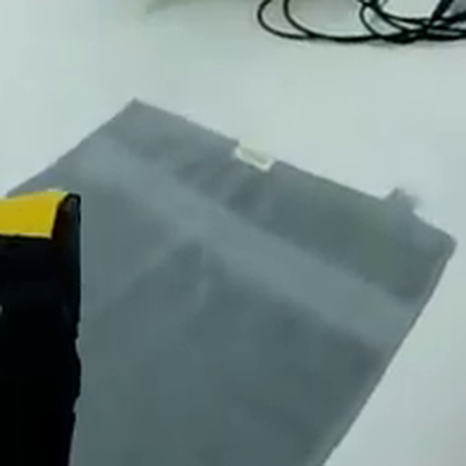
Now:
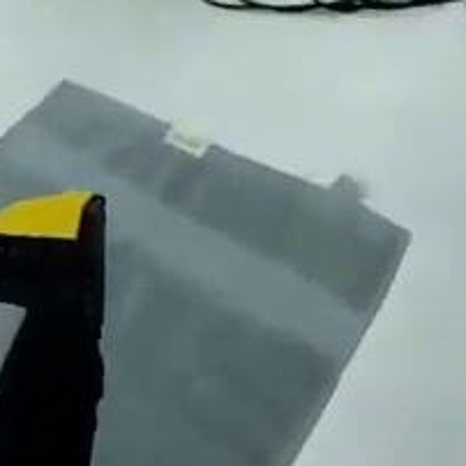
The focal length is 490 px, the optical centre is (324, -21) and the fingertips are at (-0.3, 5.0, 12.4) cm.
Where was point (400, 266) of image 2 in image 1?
[444, 269]
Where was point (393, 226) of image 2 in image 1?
[441, 234]
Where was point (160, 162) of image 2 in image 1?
[227, 175]
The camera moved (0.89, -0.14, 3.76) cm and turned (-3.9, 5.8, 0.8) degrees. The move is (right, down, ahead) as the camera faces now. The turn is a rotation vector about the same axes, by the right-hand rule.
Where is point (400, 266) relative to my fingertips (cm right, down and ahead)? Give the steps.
In image 1: (444, 269)
Lens distortion: too large to triangulate
Depth ~ 25.4 cm
Right of the camera ~ 4.5 cm
Down from the camera ~ 17.1 cm
From the fingertips = (right, down, depth) - fingertips = (4.5, 17.1, 25.4) - (-0.3, 5.0, 12.4) = (4.8, 12.1, 13.0) cm
Between the fingers? no
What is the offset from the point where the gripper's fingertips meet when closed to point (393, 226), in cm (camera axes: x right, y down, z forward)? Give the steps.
In image 1: (441, 234)
Lens distortion: too large to triangulate
Depth ~ 28.0 cm
Right of the camera ~ 4.4 cm
Down from the camera ~ 15.7 cm
From the fingertips = (right, down, depth) - fingertips = (4.4, 15.7, 28.0) - (-0.3, 5.0, 12.4) = (4.7, 10.7, 15.6) cm
Between the fingers? no
